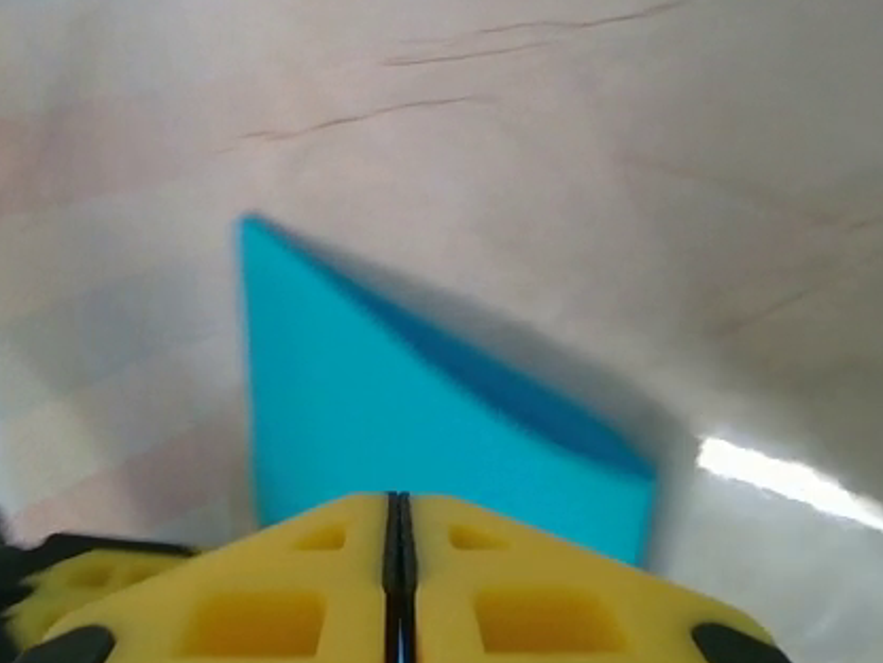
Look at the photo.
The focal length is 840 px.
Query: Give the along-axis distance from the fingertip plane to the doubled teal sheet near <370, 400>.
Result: 0.051 m
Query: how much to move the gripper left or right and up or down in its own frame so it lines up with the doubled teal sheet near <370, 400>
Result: 0.005 m to the left / 0.021 m down
